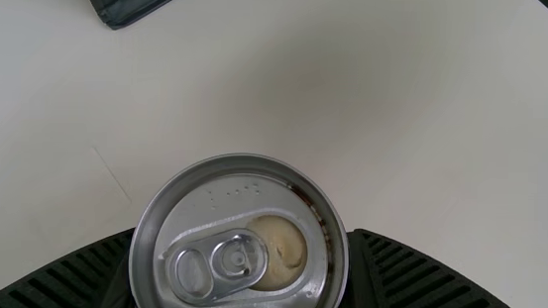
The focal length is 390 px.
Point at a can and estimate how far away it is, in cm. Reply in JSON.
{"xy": [240, 252], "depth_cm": 9.7}
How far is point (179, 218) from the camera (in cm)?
10.8
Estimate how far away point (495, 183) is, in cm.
26.3
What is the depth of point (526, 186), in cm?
26.2
